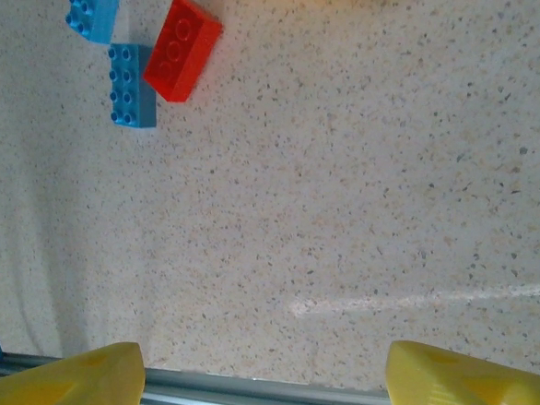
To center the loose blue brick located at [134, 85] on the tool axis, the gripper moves 10.1 centimeters to the left and 4.6 centimeters up.
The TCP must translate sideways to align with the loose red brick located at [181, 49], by 5.6 centimeters to the left.
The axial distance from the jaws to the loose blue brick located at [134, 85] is 23.5 centimeters.
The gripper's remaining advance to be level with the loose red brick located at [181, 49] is 20.9 centimeters.
